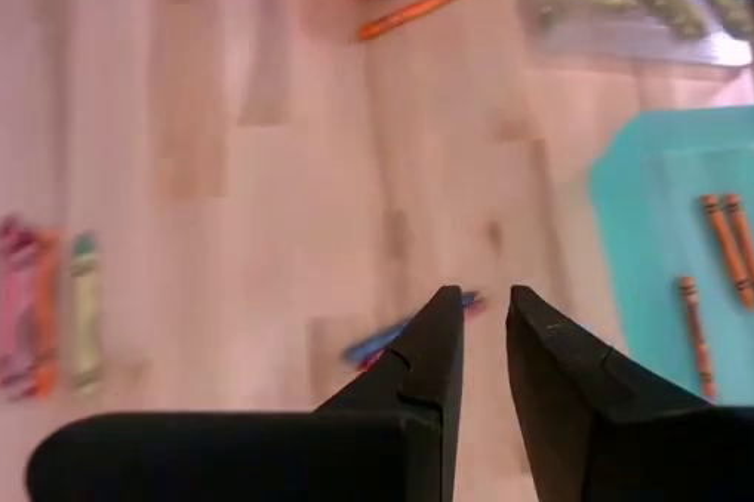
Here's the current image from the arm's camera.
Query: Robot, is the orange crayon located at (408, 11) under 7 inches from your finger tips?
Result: no
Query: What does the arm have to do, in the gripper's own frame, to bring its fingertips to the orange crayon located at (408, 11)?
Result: 1.5 inches left, 3.3 inches up, 11.4 inches forward
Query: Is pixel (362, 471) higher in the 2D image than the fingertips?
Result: no
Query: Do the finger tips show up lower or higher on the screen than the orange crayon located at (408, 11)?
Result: lower
